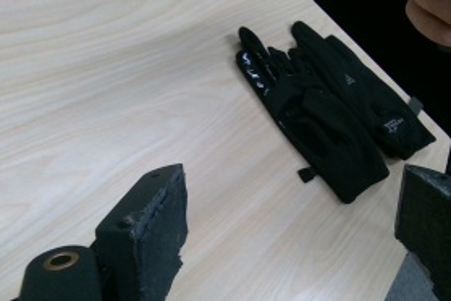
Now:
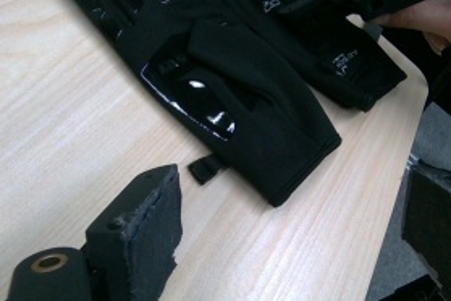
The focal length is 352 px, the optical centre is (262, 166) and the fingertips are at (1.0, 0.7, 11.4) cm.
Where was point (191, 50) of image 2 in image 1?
[303, 106]
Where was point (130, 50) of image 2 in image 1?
[269, 101]
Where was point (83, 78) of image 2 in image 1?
[246, 113]
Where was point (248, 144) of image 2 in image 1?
[332, 164]
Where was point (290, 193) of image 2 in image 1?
[355, 197]
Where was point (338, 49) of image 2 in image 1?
[392, 115]
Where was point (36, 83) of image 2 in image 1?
[224, 113]
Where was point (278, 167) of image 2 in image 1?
[349, 180]
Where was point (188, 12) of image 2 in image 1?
[302, 82]
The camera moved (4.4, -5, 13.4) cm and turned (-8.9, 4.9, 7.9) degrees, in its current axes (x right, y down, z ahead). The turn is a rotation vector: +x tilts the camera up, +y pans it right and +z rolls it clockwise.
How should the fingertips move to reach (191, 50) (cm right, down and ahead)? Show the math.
Same point in image 1: (303, 106)
Lens distortion: small
Corrected for the turn = (303, 106) rotated by (8.9, -4.9, -7.9) degrees = (261, 45)
Shift in x = 261 - 191 = 70 px
Pixels from centre = 261 - 262 = -1 px
Depth = (focal length * move right - pixels from centre * move ahead) / shift = (352 * 4.4 - (-1) * 13.4) / 70 = (1548.8 - (-13.4)) / 70 = 1562.2 / 70 = 22.3 cm
Right of the camera = (x - centre x) * depth / focal length = (191 - 262) * 22.3 / 352 = -4.5 cm
Down from the camera = (y - centre y) * depth / focal length = (50 - 166) * 22.3 / 352 = -7.3 cm
From the fingertips = (right, down, depth) - fingertips = (-4.5, -7.3, 22.3) - (1.0, 0.7, 11.4) = (-5.5, -8.0, 10.9) cm
Would closing now pinch that exact spot? no
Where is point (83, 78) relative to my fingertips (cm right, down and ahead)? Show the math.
Same point in image 1: (246, 113)
Lens distortion: small
Corrected for the turn = (246, 113) rotated by (8.9, -4.9, -7.9) degrees = (203, 60)
Shift in x = 203 - 83 = 120 px
Pixels from centre = 203 - 262 = -59 px
Depth = (focal length * move right - pixels from centre * move ahead) / shift = (352 * 4.4 - (-59) * 13.4) / 120 = (1548.8 - (-790.6)) / 120 = 2339.4 / 120 = 19.5 cm
Right of the camera = (x - centre x) * depth / focal length = (83 - 262) * 19.5 / 352 = -9.9 cm
Down from the camera = (y - centre y) * depth / focal length = (78 - 166) * 19.5 / 352 = -4.9 cm
From the fingertips = (right, down, depth) - fingertips = (-9.9, -4.9, 19.5) - (1.0, 0.7, 11.4) = (-10.9, -5.6, 8.1) cm
Would closing now pinch that exact spot? no
